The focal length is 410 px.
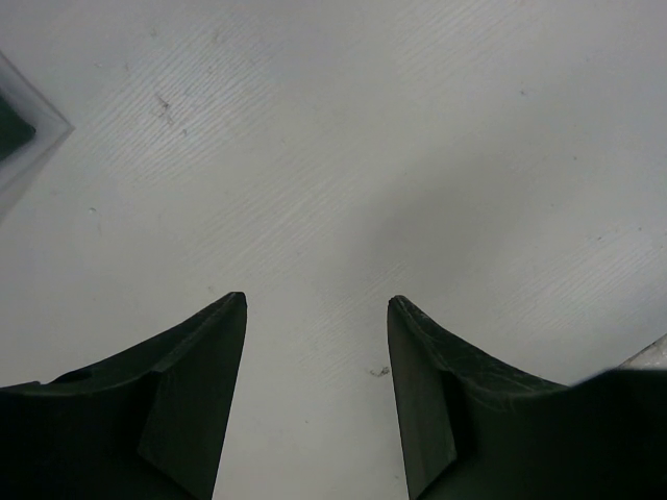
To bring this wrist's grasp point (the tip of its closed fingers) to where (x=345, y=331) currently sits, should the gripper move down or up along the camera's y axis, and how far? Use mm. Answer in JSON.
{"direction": "down", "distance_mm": 46}

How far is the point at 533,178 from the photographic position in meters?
0.320

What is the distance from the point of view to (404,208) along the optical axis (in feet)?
1.044

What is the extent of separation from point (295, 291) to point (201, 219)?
0.092 meters

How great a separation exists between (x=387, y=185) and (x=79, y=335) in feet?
0.899

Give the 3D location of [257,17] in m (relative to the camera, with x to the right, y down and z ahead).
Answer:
(-0.049, -0.163, 0.276)

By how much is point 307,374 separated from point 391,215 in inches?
6.03

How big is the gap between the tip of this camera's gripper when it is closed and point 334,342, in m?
0.203

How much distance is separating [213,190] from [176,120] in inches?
2.15

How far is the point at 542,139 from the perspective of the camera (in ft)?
1.023

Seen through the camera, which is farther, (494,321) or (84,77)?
(494,321)

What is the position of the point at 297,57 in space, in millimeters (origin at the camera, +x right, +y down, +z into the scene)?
(-22, -139, 284)

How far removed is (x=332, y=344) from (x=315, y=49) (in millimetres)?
228

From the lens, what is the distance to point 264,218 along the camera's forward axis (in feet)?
1.025

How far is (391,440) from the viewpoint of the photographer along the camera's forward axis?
37.6 centimetres

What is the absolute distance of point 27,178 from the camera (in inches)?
11.50

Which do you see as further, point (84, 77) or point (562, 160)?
point (562, 160)

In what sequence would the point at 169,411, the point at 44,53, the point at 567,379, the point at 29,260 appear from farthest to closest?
the point at 567,379 > the point at 29,260 > the point at 44,53 > the point at 169,411

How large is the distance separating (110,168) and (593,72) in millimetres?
365

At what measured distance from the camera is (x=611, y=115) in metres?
0.310

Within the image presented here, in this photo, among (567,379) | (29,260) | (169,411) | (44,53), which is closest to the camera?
(169,411)

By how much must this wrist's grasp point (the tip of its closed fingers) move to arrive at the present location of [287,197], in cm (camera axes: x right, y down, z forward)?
(-2.6, -6.2, 16.0)

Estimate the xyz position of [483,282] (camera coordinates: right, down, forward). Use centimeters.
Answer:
(12.9, 2.2, 34.0)

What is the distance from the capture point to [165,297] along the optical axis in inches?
12.74

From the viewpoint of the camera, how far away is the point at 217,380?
114 millimetres

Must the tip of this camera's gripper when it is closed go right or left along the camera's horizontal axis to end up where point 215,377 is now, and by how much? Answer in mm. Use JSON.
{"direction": "left", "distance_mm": 26}
